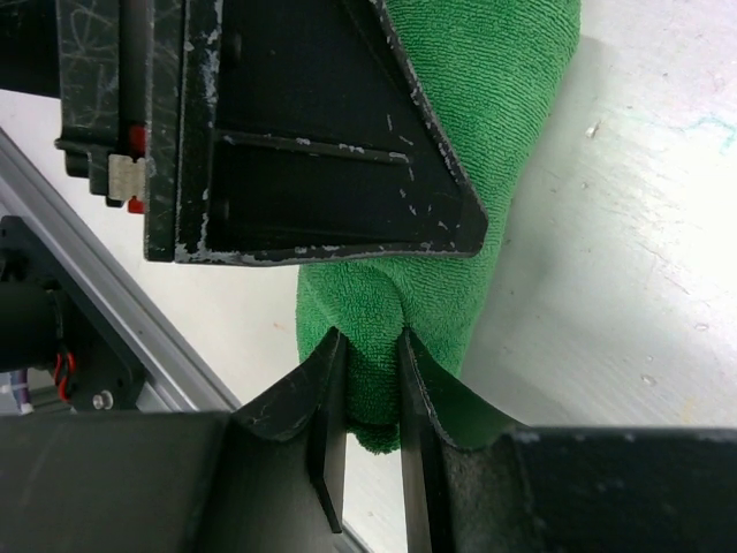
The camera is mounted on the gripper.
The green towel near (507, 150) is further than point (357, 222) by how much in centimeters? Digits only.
3.2
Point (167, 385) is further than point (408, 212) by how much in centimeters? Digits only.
17.1
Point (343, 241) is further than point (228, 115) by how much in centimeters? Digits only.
2.1
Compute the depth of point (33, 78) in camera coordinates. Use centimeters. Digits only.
10.2
